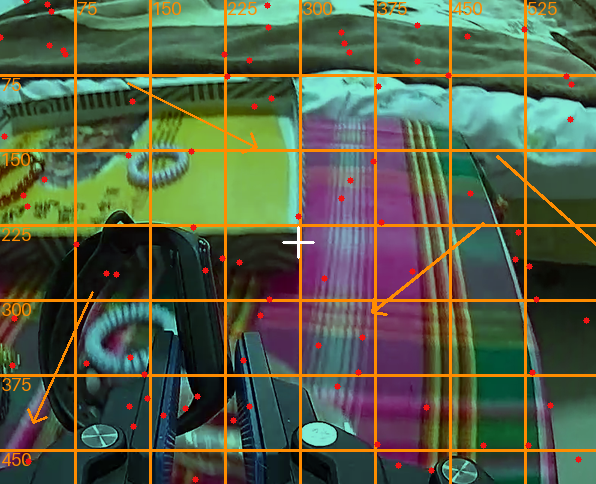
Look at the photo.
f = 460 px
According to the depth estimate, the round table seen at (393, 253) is 30.8 centimetres from the camera.
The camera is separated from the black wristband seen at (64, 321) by 12.4 centimetres.
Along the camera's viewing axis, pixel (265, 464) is 7.3 centimetres out.
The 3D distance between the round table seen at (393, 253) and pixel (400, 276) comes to 2.2 centimetres.
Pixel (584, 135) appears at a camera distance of 58.7 centimetres.
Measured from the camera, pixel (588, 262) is 67.7 centimetres away.
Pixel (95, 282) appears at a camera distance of 13.2 centimetres.
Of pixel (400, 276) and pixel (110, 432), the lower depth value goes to pixel (110, 432).
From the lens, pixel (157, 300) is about 27.3 centimetres away.
